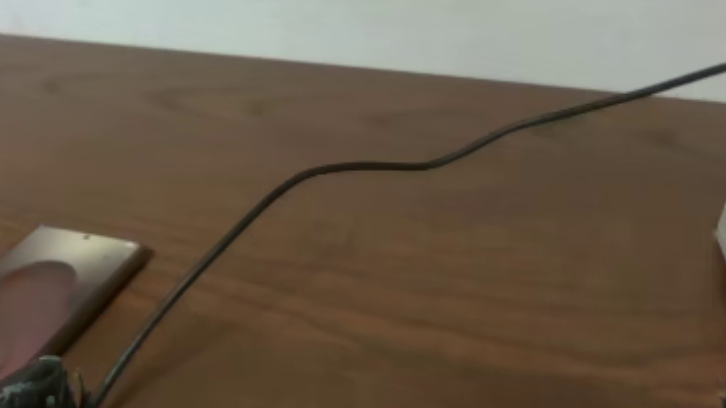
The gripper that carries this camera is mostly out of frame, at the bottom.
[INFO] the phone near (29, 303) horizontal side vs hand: Left
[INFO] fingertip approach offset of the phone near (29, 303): 198mm
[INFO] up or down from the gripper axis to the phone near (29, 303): Down
